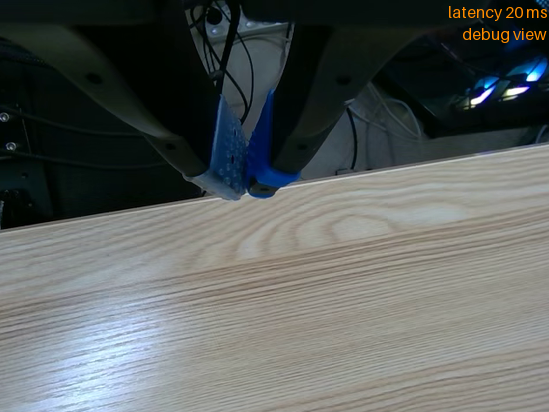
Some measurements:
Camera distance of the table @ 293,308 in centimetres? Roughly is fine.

19 cm

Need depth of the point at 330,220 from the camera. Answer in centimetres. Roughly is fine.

19 cm

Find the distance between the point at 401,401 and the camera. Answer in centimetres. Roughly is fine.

21 cm

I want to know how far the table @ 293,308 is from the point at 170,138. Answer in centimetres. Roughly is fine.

13 cm

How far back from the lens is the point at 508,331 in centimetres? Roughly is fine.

21 cm

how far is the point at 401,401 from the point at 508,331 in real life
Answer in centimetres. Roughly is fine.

8 cm

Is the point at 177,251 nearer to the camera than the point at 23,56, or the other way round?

the point at 177,251

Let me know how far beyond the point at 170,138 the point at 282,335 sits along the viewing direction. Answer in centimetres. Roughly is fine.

11 cm

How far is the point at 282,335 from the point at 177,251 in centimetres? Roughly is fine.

7 cm

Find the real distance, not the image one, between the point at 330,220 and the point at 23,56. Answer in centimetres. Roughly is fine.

34 cm

